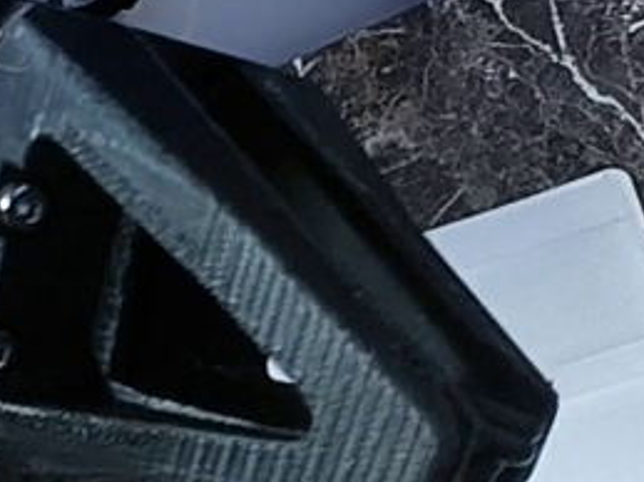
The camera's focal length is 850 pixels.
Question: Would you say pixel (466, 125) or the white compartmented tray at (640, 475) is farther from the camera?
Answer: pixel (466, 125)

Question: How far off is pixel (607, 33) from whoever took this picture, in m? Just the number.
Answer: 0.567

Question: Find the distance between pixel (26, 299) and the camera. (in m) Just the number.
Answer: 0.111

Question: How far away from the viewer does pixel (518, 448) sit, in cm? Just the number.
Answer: 9.6

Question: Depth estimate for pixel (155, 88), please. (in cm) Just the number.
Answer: 10.7

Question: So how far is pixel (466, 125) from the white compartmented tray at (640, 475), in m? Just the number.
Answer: 0.278

